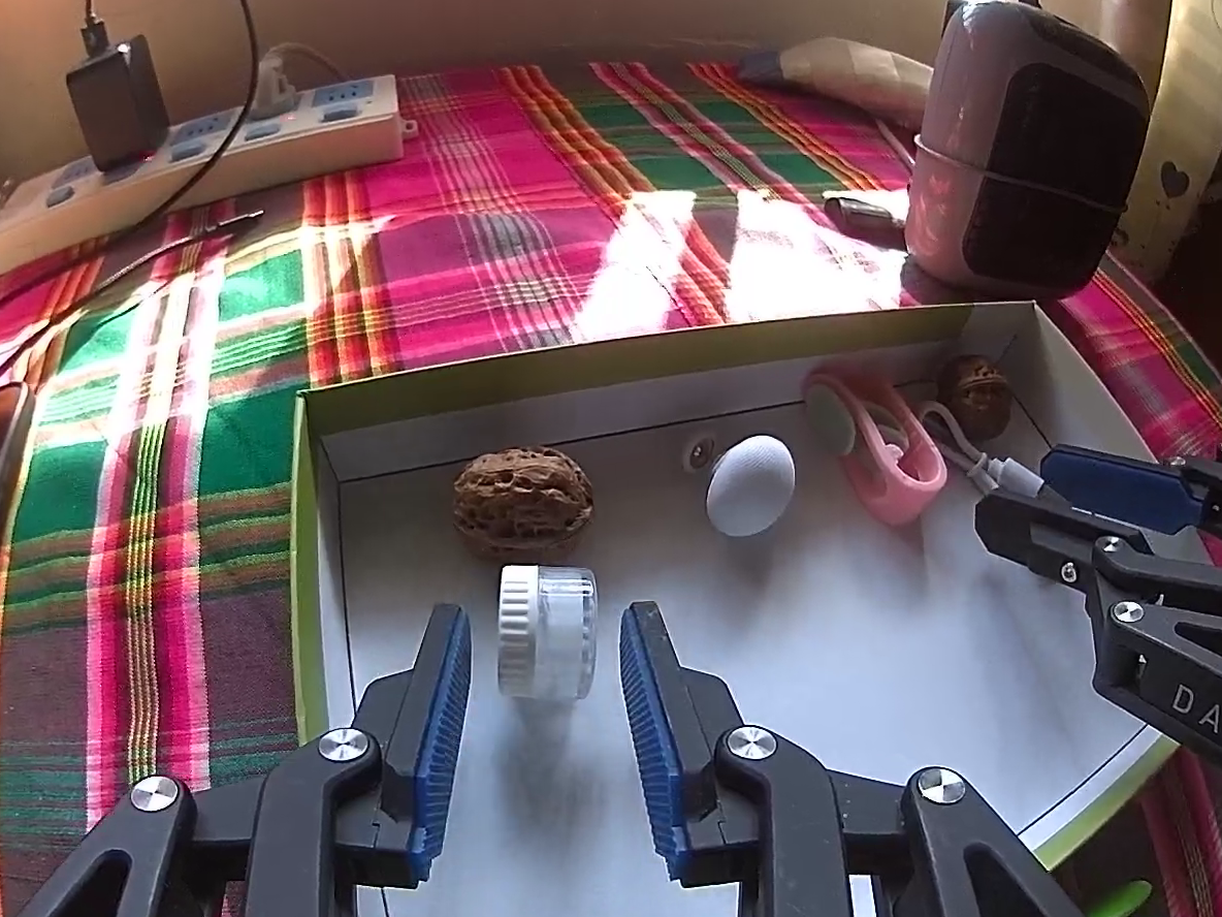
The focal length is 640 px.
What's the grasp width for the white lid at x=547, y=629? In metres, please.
0.019 m.
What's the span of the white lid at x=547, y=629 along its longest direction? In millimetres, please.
27 mm.
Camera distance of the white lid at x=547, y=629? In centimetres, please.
11.6 cm.
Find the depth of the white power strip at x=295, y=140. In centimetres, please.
26.4 cm.
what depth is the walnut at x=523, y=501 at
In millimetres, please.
132 mm.
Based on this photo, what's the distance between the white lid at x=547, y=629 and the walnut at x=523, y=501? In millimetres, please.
29 mm.
